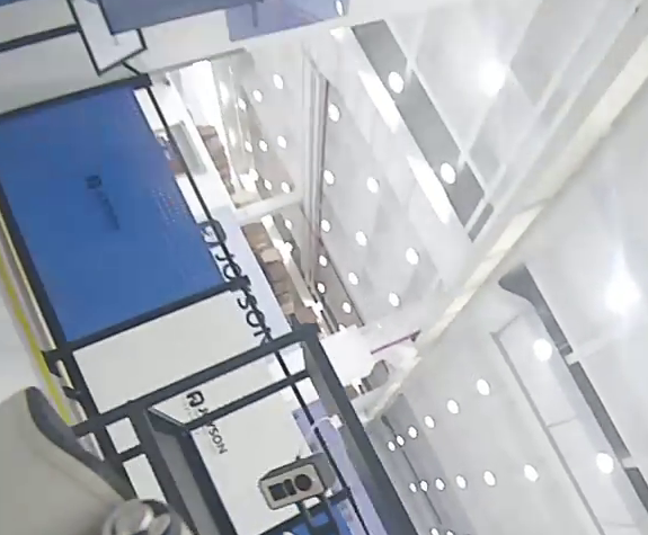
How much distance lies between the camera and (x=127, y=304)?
3338 millimetres

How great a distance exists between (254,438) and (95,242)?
1434 millimetres

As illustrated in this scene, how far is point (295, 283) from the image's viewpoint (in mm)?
7252

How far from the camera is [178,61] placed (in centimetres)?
378.5

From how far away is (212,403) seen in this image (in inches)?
123.40

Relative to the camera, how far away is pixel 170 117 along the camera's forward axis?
12.884 feet

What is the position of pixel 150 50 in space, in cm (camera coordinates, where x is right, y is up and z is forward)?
(-96.6, 122.5, 359.6)

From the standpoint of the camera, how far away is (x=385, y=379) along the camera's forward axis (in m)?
7.033

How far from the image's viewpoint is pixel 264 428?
3200 millimetres

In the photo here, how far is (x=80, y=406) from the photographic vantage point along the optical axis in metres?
3.158

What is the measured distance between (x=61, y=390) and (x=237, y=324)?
986mm

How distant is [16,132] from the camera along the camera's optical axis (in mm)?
3695

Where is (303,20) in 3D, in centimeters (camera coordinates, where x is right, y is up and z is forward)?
(-11.1, 162.2, 400.0)

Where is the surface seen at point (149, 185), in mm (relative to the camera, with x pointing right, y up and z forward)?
(-1009, 466, 3606)
